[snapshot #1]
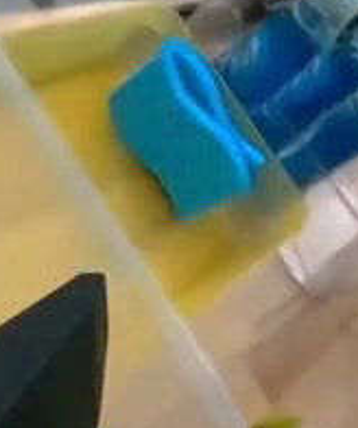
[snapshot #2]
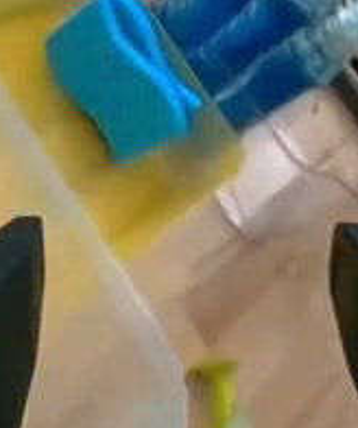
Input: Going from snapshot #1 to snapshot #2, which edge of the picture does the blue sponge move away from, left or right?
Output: Right.
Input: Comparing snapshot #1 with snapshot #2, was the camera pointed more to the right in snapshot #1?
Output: No.
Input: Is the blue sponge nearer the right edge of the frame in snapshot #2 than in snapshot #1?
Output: No.
